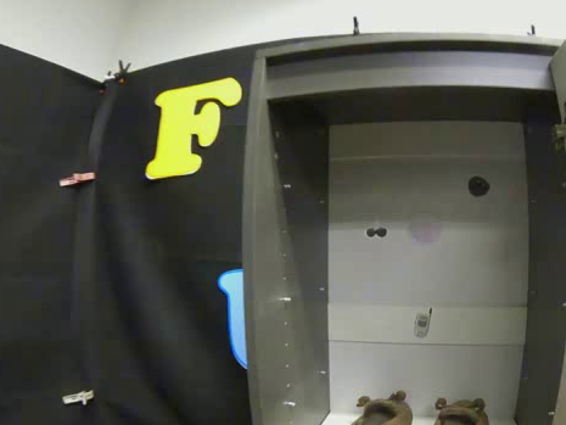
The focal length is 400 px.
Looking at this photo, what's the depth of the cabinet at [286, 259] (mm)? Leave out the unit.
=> 522
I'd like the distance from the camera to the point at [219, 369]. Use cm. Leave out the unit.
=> 84.5
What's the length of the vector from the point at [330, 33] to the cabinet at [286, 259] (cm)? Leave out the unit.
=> 74.8
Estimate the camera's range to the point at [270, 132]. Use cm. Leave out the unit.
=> 48.8
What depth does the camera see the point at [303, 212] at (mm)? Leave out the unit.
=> 593
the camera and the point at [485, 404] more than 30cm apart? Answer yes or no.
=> Yes.
